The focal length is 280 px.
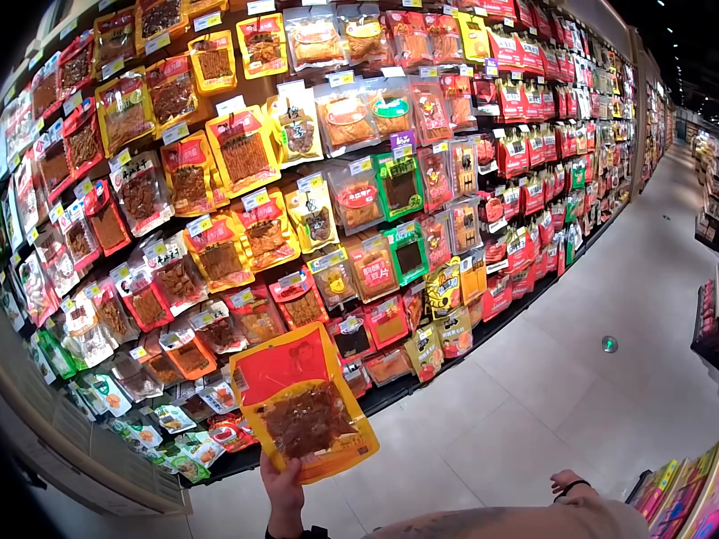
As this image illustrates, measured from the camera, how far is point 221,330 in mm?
945

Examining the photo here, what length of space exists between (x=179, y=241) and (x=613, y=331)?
278.0cm

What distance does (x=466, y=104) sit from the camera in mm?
967

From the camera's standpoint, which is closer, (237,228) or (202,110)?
(202,110)

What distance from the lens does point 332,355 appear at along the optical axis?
1.362 ft

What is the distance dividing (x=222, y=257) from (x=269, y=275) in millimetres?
193

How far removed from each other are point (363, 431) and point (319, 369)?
5.03 inches

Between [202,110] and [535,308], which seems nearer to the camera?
[202,110]

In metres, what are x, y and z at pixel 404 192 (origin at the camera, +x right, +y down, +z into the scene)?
(0.173, -0.303, 1.044)

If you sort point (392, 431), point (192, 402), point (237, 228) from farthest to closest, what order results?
point (392, 431) → point (192, 402) → point (237, 228)

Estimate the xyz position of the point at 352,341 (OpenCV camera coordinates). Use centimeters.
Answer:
(-3.5, 34.5, 130.5)

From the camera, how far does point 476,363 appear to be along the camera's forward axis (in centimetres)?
159.2

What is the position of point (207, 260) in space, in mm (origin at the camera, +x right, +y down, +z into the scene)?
(-519, -26, 841)

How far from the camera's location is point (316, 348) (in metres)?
0.421

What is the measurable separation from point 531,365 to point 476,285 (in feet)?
2.202

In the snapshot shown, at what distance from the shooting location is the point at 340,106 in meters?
0.757

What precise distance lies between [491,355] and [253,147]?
5.718 ft

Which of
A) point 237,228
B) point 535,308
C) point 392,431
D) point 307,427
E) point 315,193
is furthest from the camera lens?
point 535,308

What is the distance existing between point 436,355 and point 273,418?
1.328 meters

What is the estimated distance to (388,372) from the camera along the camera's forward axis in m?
1.479

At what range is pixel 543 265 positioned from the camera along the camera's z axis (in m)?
1.870

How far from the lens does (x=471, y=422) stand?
1.306 m

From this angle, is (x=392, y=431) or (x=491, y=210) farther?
(x=392, y=431)
